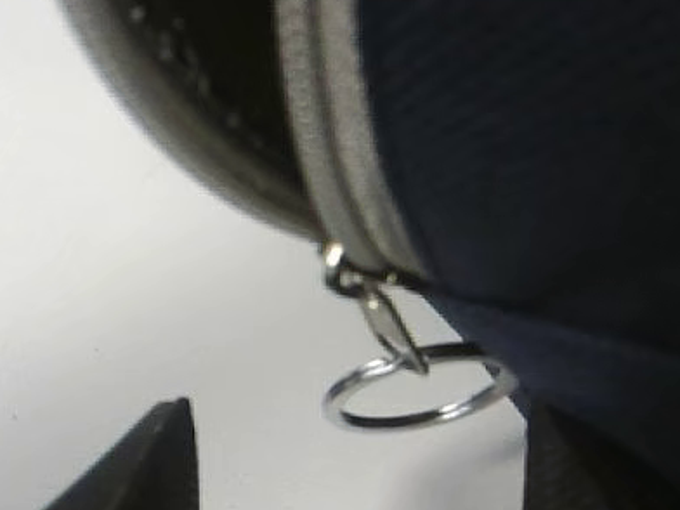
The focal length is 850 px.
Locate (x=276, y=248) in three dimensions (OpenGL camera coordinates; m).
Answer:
(-0.018, 0.002, -0.240)

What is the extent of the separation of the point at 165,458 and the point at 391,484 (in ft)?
0.368

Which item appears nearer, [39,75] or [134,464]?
[134,464]

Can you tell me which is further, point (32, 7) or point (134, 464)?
point (32, 7)

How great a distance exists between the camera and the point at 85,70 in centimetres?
29.3

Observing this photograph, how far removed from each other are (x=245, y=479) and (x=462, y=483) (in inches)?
2.14

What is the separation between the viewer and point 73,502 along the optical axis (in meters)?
0.089

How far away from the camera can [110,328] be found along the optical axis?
0.241 meters

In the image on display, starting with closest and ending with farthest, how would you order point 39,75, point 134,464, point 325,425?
point 134,464 < point 325,425 < point 39,75

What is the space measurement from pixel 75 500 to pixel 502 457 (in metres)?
0.129

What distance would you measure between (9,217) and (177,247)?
0.060 meters

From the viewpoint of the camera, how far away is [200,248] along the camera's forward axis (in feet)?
0.808

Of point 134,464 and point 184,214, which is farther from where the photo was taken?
point 184,214

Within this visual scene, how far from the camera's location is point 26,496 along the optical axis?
0.220m

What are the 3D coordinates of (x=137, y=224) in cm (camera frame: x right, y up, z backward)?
(-6.0, 0.9, -25.6)

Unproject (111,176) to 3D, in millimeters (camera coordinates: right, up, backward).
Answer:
(-71, 24, -268)

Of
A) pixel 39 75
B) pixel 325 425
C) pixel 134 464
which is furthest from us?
pixel 39 75

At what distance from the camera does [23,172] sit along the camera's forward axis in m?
0.277

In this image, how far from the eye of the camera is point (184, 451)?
10.9 centimetres

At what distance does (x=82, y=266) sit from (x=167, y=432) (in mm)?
161

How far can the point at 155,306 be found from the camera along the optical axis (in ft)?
0.790

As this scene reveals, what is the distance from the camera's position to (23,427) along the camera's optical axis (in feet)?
0.760

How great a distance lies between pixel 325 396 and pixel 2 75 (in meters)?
0.173
